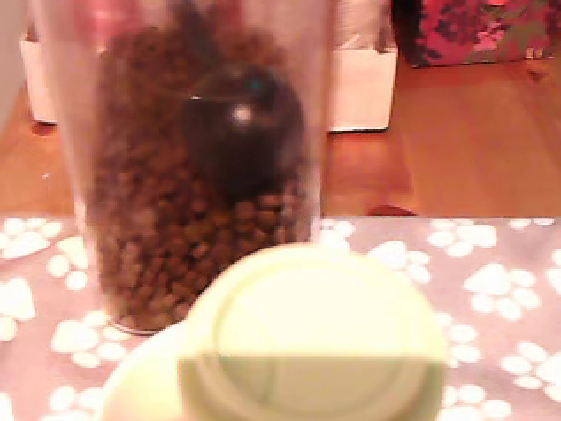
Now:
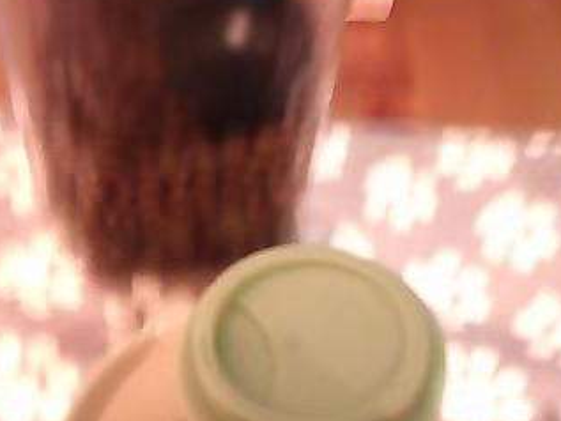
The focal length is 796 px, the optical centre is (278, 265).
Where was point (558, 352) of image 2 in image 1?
[542, 386]
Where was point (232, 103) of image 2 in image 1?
[239, 175]
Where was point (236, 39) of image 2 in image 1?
[237, 123]
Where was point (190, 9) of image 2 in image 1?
[200, 100]
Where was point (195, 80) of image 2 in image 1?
[208, 157]
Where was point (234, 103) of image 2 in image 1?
[240, 175]
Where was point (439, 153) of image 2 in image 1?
[432, 231]
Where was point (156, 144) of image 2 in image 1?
[181, 212]
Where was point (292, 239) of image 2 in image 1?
hidden
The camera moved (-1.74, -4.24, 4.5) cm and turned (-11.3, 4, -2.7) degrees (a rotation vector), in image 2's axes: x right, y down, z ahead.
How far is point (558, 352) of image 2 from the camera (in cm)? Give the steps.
In image 1: (542, 386)
Lens distortion: small
Without the rotation = (542, 386) rotated by (11.3, -4, 2.7) degrees = (477, 238)
Parallax in y = 238 - 352 = -114 px
Pixels from centre = 238 - 265 = -27 px
Depth = (focal length * move down - pixels from centre * move ahead) / parallax = (796 * (-4.24) - (-27) * 4.5) / (-114) = (-3375.04 - (-121.5)) / (-114) = -3253.54 / (-114) = 28.5 cm
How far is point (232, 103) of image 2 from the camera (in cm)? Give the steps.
In image 1: (239, 175)
Lens distortion: small
Without the rotation = (239, 175) rotated by (11.3, -4, 2.7) degrees = (188, 6)
Parallax in y = 6 - 103 = -97 px
Pixels from centre = 6 - 265 = -259 px
Depth = (focal length * move down - pixels from centre * move ahead) / parallax = (796 * (-4.24) - (-259) * 4.5) / (-97) = (-3375.04 - (-1165.5)) / (-97) = -2209.54 / (-97) = 22.8 cm
